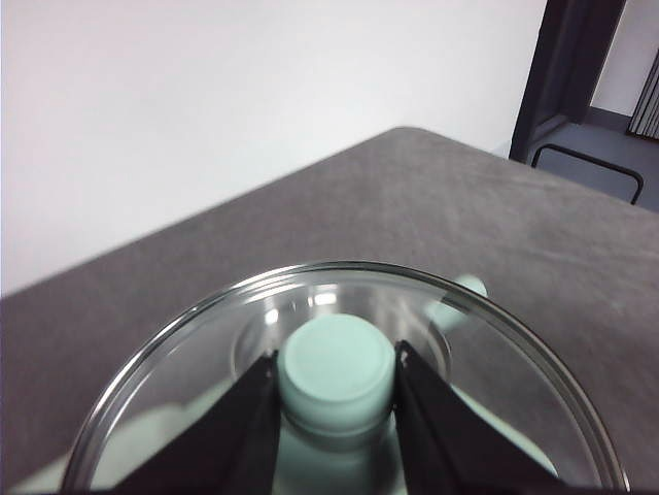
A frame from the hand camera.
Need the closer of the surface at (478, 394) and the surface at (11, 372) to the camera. the surface at (478, 394)
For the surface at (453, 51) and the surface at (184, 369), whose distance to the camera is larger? the surface at (453, 51)
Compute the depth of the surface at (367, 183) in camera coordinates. 0.798m
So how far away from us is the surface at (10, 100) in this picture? 0.475m
